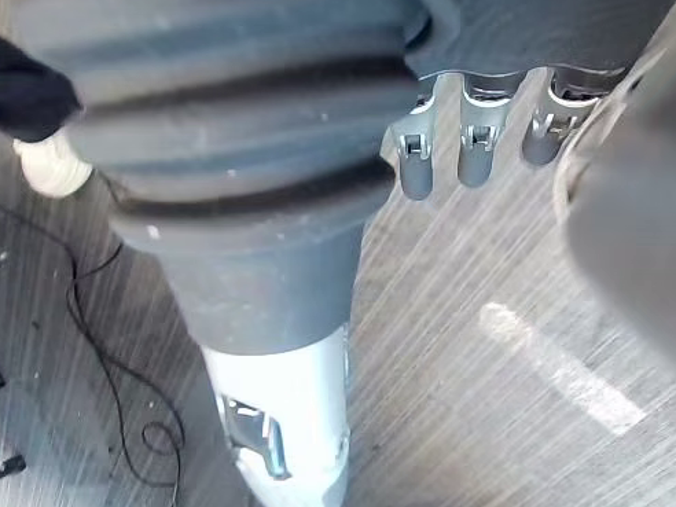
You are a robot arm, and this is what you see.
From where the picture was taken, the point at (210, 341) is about 7 cm away.
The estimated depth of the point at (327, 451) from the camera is 8 cm.
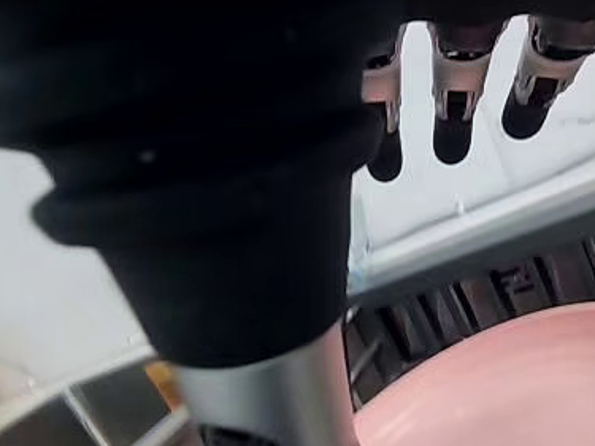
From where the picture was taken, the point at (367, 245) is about 49 cm away.
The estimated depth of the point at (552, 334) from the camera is 20 cm.
